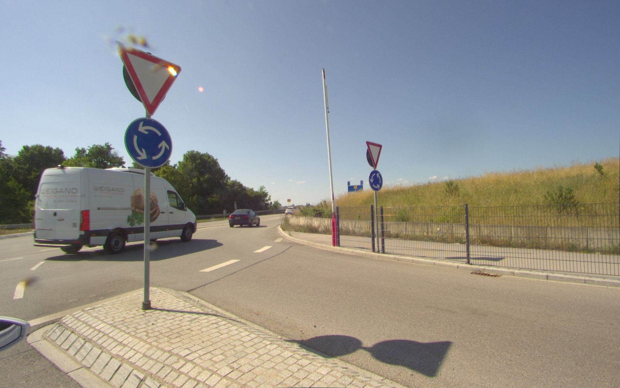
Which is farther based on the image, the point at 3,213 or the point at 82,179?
the point at 3,213

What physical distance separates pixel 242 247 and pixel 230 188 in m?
60.4

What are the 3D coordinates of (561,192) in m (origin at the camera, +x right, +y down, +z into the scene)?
(10.52, -0.29, 13.32)

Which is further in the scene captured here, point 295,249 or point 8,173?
point 8,173

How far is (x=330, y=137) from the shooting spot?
11010 mm

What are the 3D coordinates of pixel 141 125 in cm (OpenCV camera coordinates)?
(-202, -85, 378)

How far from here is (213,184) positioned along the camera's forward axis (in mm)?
65973

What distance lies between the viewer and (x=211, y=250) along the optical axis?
10.5 meters

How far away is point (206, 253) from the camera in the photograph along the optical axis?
9.78 metres

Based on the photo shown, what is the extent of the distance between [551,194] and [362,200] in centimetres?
1298

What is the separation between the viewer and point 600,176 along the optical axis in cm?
1661

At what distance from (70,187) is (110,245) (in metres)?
2.01

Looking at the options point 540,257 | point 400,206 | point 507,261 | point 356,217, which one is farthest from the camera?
point 356,217

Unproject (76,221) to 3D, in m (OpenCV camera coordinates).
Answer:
(-6.53, 0.58, 8.84)

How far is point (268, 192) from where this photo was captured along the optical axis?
7302cm

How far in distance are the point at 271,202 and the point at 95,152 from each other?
1383 inches

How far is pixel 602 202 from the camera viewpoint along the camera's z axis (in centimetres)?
1335

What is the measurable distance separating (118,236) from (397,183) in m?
20.0

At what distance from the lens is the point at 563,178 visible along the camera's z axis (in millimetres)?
18137

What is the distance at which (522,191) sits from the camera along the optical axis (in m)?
17.0

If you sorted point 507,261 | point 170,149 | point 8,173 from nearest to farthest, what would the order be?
point 170,149
point 507,261
point 8,173

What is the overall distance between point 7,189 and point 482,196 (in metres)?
54.9

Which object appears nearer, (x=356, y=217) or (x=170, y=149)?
(x=170, y=149)
